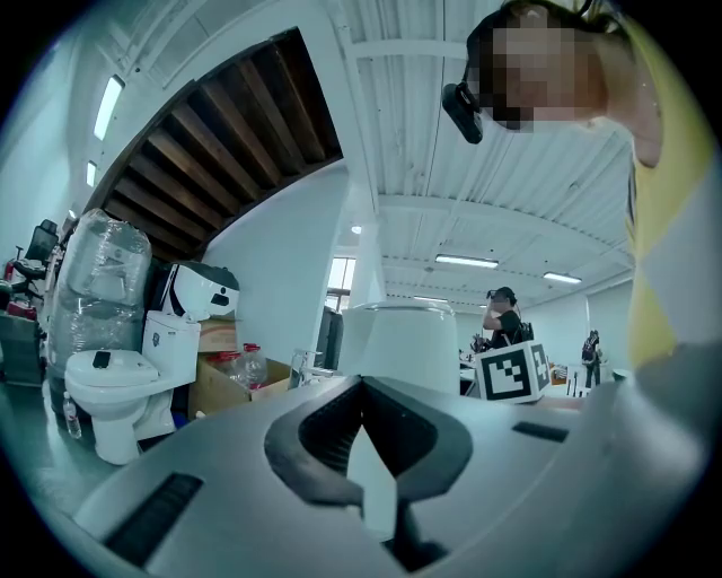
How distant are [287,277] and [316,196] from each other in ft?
2.952

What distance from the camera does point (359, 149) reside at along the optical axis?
1.321m

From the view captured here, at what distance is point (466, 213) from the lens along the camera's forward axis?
1896mm

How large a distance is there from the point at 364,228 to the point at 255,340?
2.014m

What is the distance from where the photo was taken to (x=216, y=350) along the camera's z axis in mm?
829

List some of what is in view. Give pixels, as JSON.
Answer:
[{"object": "kettle", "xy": [399, 343]}]

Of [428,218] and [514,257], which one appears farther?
[514,257]

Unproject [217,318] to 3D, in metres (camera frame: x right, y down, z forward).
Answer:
(-0.926, 0.185, 0.907)

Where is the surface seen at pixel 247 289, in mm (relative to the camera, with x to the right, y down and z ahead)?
(-1056, -8, 1433)

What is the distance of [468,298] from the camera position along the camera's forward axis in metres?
4.199

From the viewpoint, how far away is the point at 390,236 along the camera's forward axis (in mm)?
3158

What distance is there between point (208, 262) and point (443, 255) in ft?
11.619

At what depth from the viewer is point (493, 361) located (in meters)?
0.162

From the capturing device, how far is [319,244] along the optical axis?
4.710ft

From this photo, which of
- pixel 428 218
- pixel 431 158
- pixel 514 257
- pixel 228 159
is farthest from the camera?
pixel 514 257

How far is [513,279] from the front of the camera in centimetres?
326.8

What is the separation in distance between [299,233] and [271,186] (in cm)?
69.8

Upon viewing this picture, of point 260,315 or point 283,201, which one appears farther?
point 283,201
